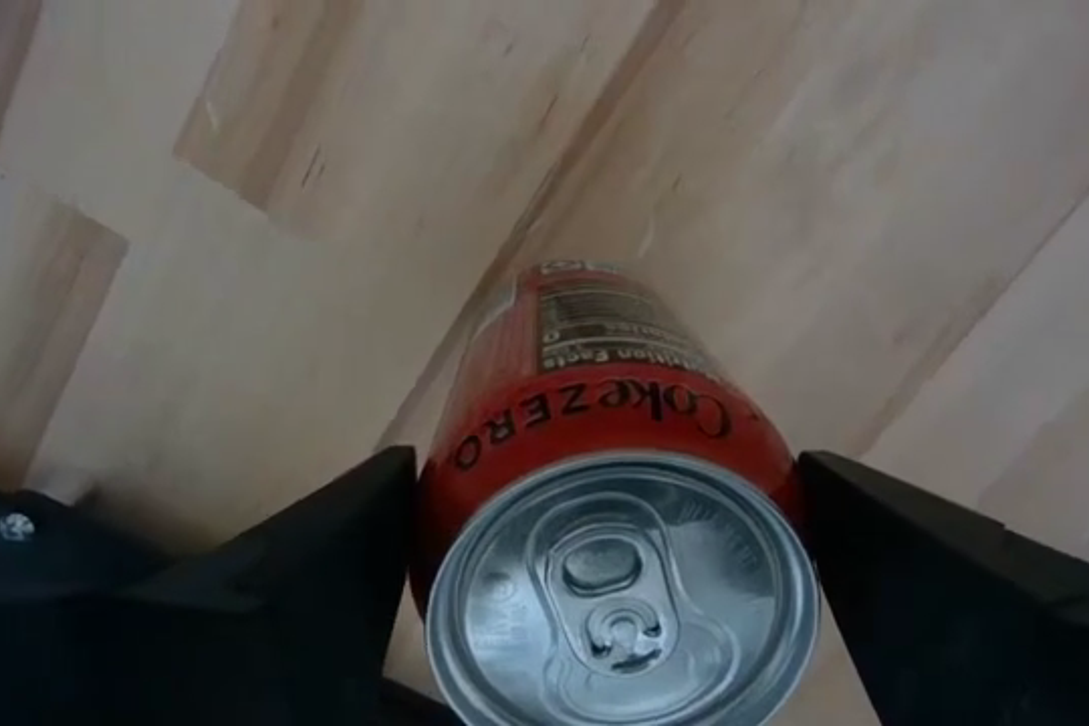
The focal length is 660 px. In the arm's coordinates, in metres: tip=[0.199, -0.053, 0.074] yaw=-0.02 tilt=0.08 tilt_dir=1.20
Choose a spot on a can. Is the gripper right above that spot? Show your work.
Can: pixel (614, 587)
Where the gripper would land: (623, 483)
Error right in the picture ≈ -0.004 m
Error up in the picture ≈ -0.007 m
Picture right, in the arm's axes = (cos(yaw), sin(yaw)) = (cos(-0.02), sin(-0.02)) = (1.000, -0.020)
Picture up, in the arm's axes = (-sin(yaw), cos(yaw)) = (0.020, 1.000)
Move = error right × picture right + error up × picture up = -0.004 × (1.000, -0.020) + (-0.007) × (0.020, 1.000) = (-0.004, -0.007) m
Goal = tip + move = (0.199, -0.053) + (-0.004, -0.007) = (0.195, -0.060) m
Length of the move = √((-0.004)² + (-0.007)²) = 0.008 m
Lined up (within 0.02 m)? 0.008 < 0.02, so yes
